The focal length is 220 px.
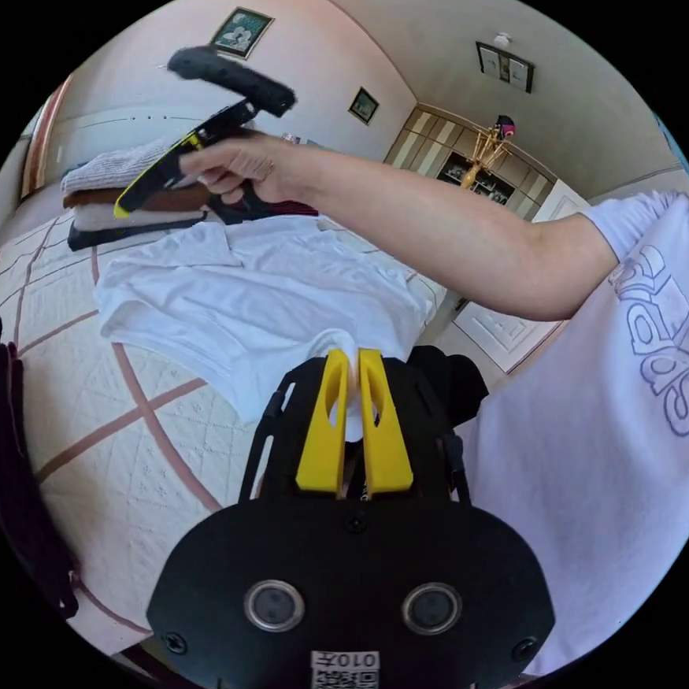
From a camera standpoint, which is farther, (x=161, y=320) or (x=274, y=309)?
(x=274, y=309)

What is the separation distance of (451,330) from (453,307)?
2.610 feet

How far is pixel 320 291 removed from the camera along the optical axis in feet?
1.740

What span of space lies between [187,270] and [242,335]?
245mm

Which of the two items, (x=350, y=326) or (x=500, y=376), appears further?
(x=500, y=376)

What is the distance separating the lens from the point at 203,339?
0.306 meters

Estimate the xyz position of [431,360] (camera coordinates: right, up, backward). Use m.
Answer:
(0.248, -0.044, -0.603)

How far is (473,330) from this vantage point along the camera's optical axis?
252.7 cm

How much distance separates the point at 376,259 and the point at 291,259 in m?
0.440

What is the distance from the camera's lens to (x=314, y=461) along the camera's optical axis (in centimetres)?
6.6

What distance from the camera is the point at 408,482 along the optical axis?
0.059m

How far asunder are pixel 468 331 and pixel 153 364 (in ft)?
9.830

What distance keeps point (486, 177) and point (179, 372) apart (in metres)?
5.156

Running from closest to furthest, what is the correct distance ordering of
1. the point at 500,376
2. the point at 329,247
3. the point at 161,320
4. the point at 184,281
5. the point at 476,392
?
the point at 161,320
the point at 184,281
the point at 476,392
the point at 329,247
the point at 500,376

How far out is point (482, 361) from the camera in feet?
7.560

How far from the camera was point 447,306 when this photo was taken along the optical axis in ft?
9.742

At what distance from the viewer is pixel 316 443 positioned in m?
0.071

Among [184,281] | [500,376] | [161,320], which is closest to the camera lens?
[161,320]

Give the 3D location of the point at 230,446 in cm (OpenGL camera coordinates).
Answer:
(-13.4, -11.8, -22.1)

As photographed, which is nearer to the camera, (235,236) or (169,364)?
(169,364)

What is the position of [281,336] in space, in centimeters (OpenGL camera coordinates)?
(-10.7, 1.4, -36.7)

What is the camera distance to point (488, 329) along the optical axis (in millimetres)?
2399

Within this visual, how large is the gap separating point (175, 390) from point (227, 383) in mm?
74
